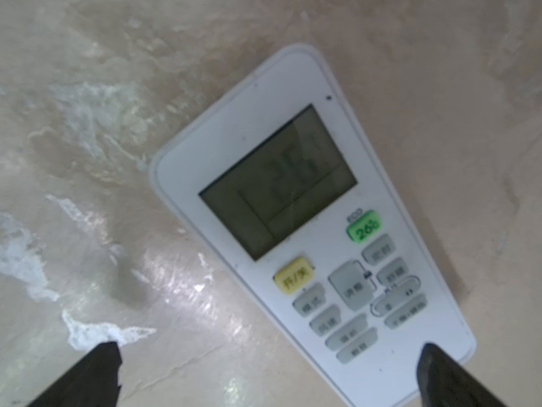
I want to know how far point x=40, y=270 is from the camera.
101 mm.
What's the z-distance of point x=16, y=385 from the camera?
115 mm.
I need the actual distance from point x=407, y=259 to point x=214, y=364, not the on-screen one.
84 mm.
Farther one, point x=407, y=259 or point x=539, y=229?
Point x=539, y=229.
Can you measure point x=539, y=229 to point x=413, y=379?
77 mm.
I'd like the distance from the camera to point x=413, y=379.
128 mm.
